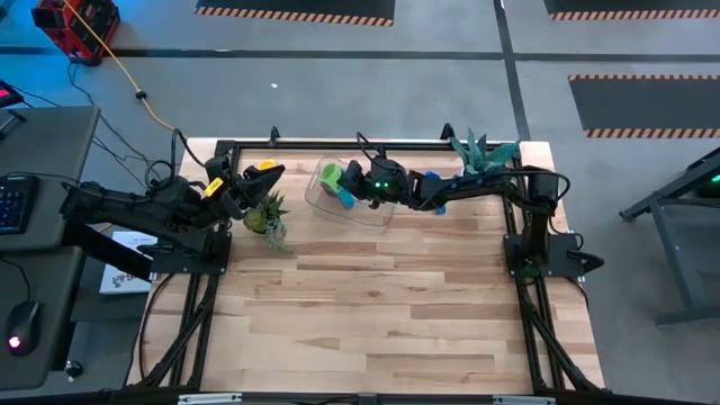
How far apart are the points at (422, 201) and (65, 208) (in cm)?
77.4
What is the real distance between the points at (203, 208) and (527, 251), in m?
0.774
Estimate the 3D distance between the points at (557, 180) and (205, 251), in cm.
83.3
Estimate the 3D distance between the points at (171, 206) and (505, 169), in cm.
63.8
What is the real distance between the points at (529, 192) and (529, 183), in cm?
2.2
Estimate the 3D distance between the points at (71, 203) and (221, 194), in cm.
41.1
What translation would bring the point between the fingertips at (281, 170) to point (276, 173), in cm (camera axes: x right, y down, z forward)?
-0.5, 0.9, -2.5
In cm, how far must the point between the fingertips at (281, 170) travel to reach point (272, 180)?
3.4
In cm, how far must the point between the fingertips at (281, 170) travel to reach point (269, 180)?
3.8
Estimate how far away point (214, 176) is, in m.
0.668
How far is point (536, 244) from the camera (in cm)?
88.7
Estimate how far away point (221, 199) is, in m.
0.612
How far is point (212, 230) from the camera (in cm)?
74.7
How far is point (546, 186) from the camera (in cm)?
69.6
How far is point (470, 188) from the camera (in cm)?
74.9
